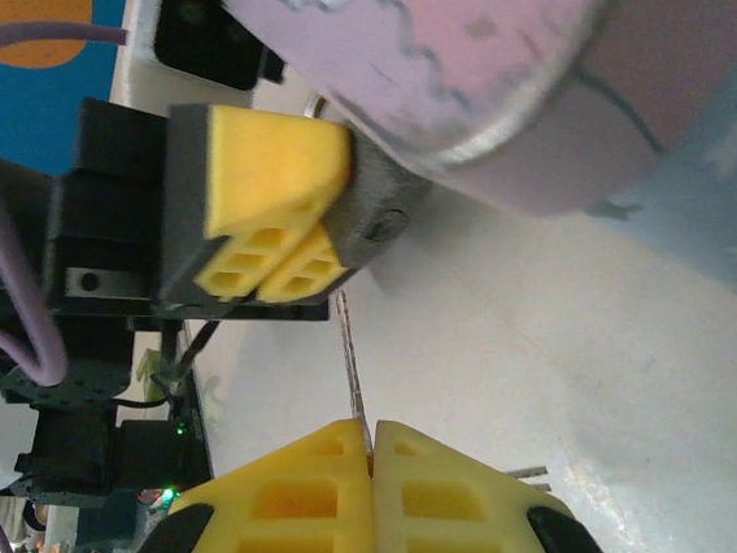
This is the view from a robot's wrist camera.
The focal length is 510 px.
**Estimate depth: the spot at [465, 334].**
Around 17.1 centimetres

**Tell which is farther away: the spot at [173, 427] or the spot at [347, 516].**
The spot at [173, 427]

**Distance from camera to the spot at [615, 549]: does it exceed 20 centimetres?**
No

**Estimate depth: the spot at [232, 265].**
Around 13.6 centimetres

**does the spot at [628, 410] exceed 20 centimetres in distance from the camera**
No

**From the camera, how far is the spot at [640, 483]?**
Around 11.3 centimetres

